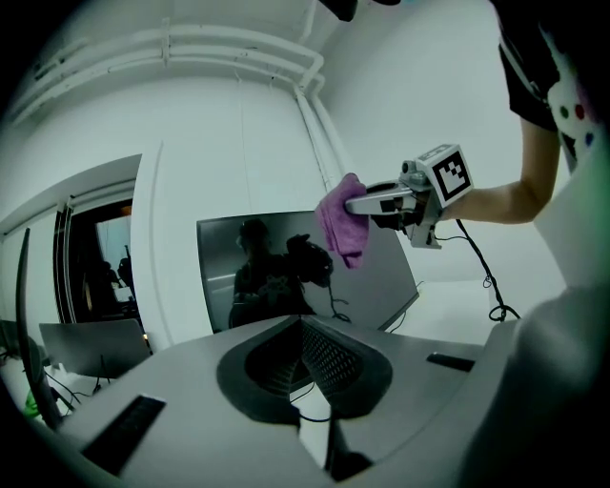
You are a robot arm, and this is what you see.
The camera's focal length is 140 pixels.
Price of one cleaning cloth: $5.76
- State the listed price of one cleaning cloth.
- One cleaning cloth is listed at $5.76.
- Please determine whether the spot at (x=343, y=198) is closer to the camera than the spot at (x=203, y=151). True or false?
- True
- Distance of the spot at (x=260, y=173) from the lens? Reply in plain English.
- The spot at (x=260, y=173) sits about 75.3 cm away.
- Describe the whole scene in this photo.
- A person on the right is using a hand-held gripper with a black-and-white square marker to hold a purple cloth in front of a dark screen on a desk. Another gripper's black jaws are in the foreground, and a second monitor stands on the left. The room has white walls, with pipes running near the ceiling.
- The cloth at pixel (x=342, y=222) is how far from the camera? Reply in plain English.
- Depth: 23.2 cm.
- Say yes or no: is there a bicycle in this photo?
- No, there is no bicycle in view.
- Let me know how far beyond the spot at (x=348, y=213) the spot at (x=308, y=231) sits along the viewing direction. Reply in plain English.
- 11.3 cm behind.
